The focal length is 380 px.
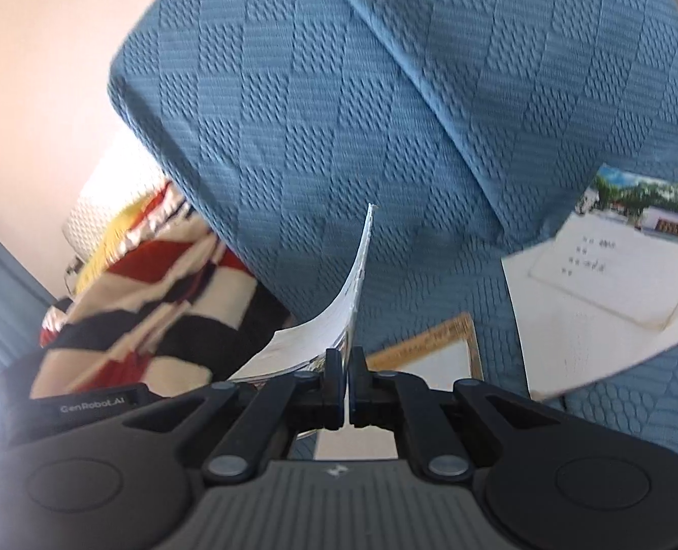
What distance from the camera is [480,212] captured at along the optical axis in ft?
1.377

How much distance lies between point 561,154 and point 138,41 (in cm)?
54.1

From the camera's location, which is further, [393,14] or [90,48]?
[90,48]

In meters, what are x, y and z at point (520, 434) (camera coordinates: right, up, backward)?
(0.036, -0.031, -0.063)

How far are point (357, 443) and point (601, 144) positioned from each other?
16.61 inches

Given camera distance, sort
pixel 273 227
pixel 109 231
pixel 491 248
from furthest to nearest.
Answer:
pixel 109 231, pixel 273 227, pixel 491 248

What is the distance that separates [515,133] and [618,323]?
0.217 metres

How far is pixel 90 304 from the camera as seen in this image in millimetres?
587

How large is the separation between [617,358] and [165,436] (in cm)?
32.4

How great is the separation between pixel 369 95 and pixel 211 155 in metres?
0.222

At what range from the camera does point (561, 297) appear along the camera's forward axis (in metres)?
0.325

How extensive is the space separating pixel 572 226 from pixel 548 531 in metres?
0.405

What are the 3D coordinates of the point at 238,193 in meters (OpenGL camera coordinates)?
(-0.134, 0.110, -0.484)

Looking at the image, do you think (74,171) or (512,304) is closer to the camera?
(512,304)

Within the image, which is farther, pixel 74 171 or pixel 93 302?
pixel 74 171

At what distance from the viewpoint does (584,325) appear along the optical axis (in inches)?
11.38

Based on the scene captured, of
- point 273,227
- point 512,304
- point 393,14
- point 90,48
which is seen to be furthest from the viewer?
point 90,48

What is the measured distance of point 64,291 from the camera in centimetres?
223.0

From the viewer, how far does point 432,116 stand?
363mm

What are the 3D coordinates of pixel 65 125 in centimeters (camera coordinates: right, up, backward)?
(-139.5, 76.4, -143.2)

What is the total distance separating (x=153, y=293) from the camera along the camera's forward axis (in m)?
0.583

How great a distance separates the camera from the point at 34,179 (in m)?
1.666

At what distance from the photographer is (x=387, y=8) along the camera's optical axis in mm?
289
